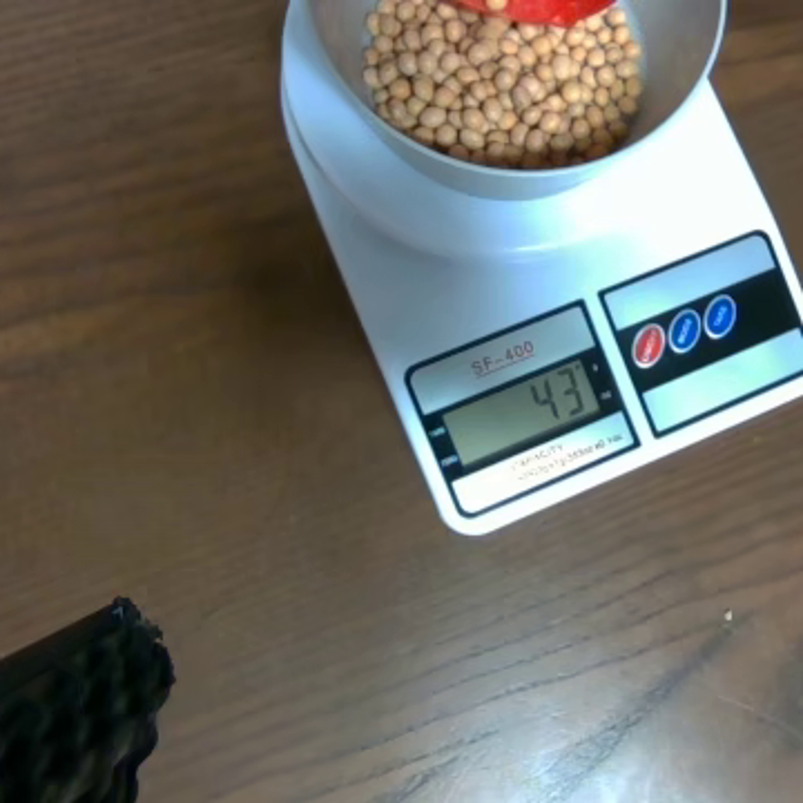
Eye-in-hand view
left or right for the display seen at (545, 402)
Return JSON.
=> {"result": "right"}
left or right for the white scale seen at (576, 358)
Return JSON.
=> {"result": "right"}
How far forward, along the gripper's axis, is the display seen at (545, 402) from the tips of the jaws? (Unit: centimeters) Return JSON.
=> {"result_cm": 15.5}
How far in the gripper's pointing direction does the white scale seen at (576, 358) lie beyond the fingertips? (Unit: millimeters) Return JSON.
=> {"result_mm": 163}
